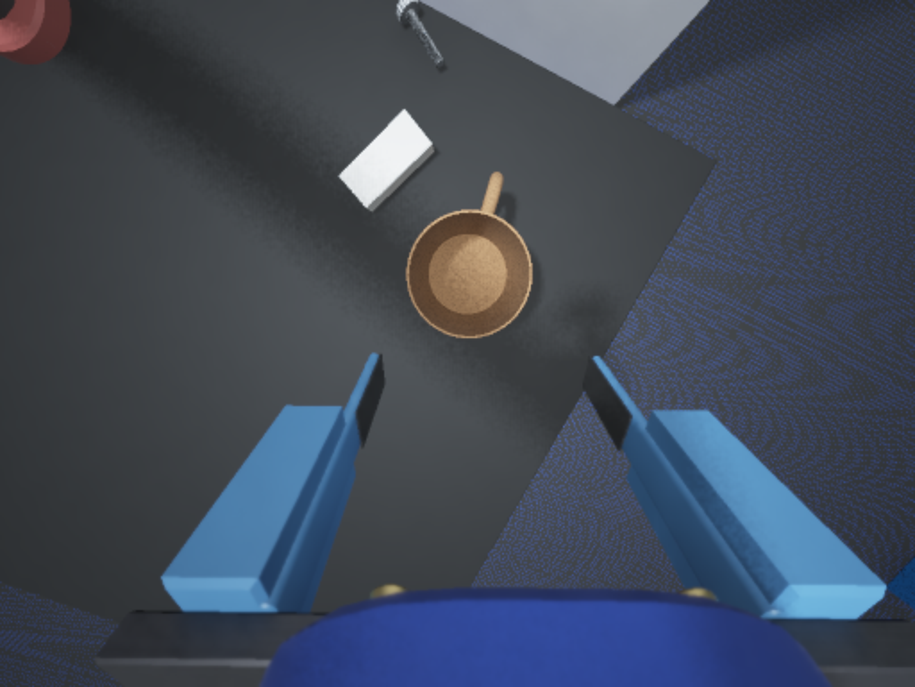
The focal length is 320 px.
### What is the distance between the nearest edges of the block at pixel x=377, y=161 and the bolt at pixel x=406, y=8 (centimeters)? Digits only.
4.3

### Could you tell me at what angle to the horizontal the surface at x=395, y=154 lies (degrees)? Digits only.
0

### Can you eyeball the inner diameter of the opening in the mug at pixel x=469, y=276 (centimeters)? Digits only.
8.5

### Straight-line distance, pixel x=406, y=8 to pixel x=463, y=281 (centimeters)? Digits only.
21.3

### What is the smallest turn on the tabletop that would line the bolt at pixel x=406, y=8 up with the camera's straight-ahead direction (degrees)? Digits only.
38

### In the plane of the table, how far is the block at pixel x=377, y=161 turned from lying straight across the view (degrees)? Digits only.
41

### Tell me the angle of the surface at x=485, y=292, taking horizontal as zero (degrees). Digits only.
1

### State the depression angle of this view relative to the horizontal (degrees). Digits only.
77

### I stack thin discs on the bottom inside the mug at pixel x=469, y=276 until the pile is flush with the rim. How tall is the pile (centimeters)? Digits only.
8.0

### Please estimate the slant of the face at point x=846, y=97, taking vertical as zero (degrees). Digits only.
90

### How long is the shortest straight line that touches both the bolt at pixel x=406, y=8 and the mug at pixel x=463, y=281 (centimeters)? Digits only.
10.5

